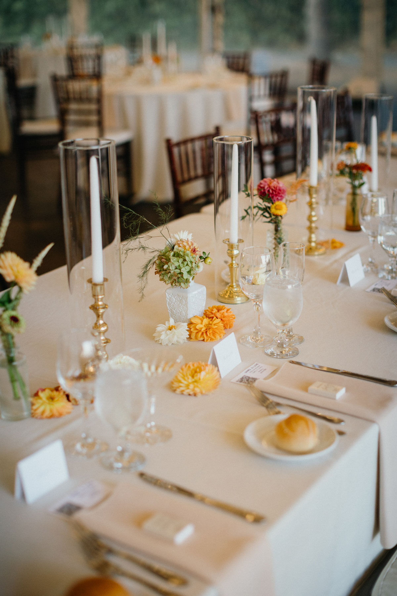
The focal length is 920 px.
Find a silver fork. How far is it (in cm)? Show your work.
Location: (103, 549)
Endpoints: (74, 527), (186, 583)
Apparent size = √((186 - 74)² + (583 - 527)²) = 125 px
True size ≈ 17.0 cm
Depth = focal length · true size / apparent size = 920 · 17.0 / 125 = 125.1 cm
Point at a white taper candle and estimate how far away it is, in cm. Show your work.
Location: (96, 223)
Endpoints: (93, 156), (98, 282)
Apparent size = √((98 - 93)² + (282 - 156)²) = 126 px
True size ≈ 22.0 cm
Depth = focal length · true size / apparent size = 920 · 22.0 / 126 = 160.6 cm
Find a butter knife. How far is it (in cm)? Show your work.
Location: (202, 498)
Endpoints: (138, 474), (263, 521)
Apparent size = √((263 - 138)² + (521 - 474)²) = 134 px
True size ≈ 19.1 cm
Depth = focal length · true size / apparent size = 920 · 19.1 / 134 = 131.1 cm
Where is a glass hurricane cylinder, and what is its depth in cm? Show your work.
Location: (82, 233)
Endpoints: (84, 139), (109, 355)
Apparent size = √((109 - 84)² + (355 - 139)²) = 217 px
True size ≈ 38.8 cm
Depth = focal length · true size / apparent size = 920 · 38.8 / 217 = 164.5 cm
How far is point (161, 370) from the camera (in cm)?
144.8
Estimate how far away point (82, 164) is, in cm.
158.2
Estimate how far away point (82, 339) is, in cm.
146.8
